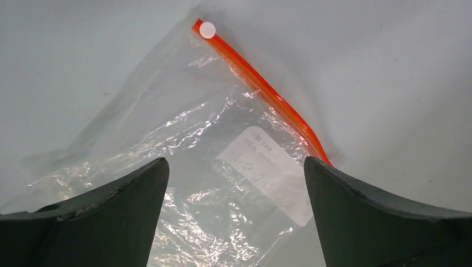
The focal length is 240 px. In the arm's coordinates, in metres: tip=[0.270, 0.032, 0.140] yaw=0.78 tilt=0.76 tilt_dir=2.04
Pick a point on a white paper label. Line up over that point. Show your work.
White paper label: pixel (267, 172)
Going straight down, the gripper lands at: (204, 133)
Gap right in the picture ≈ 0.080 m
Gap up in the picture ≈ -0.054 m
Picture right, in the arm's axes = (cos(yaw), sin(yaw)) = (cos(0.78), sin(0.78)) = (0.711, 0.703)
Picture up, in the arm's axes = (-sin(yaw), cos(yaw)) = (-0.703, 0.711)
Move = gap right × picture right + gap up × picture up = 0.080 × (0.711, 0.703) + (-0.054) × (-0.703, 0.711) = (0.095, 0.018) m
Target = tip + move = (0.270, 0.032) + (0.095, 0.018) = (0.365, 0.050) m
Length of the move = √(0.095² + 0.018²) = 0.097 m
Lined up to begin with (within 0.02 m)? 0.097 ≥ 0.02, so no
